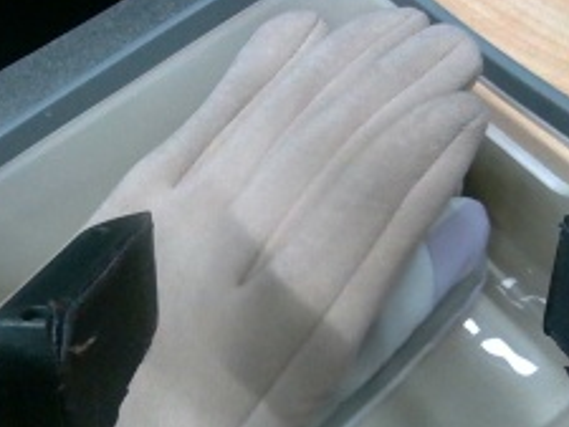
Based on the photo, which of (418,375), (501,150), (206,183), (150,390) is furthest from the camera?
(418,375)

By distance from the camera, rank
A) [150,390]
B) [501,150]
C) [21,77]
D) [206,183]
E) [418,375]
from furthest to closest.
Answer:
[21,77] → [418,375] → [501,150] → [206,183] → [150,390]

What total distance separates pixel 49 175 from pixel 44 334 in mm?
170

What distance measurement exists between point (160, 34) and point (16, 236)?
100mm

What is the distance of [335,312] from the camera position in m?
0.132

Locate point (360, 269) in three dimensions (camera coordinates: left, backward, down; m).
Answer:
(-0.019, -0.136, 0.014)

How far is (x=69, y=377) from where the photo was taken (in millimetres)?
66

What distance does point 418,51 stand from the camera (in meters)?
0.162

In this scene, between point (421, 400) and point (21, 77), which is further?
point (21, 77)

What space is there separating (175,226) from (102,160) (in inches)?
3.81

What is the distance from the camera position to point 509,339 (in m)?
0.210

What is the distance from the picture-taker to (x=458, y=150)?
0.146 meters

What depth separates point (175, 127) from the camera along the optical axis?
0.235 metres

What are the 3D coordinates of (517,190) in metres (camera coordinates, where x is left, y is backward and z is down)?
(-0.084, -0.195, -0.008)

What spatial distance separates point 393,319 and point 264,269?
45 mm

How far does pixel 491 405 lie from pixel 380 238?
0.104 meters

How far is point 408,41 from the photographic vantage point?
0.547ft

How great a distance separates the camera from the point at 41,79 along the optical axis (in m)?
1.052

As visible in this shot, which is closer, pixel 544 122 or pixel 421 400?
pixel 544 122

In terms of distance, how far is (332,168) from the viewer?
0.480 feet

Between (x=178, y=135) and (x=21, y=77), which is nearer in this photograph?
(x=178, y=135)

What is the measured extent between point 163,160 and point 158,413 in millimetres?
69

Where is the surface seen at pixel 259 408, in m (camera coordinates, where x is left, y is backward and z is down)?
(0.006, -0.128, 0.046)
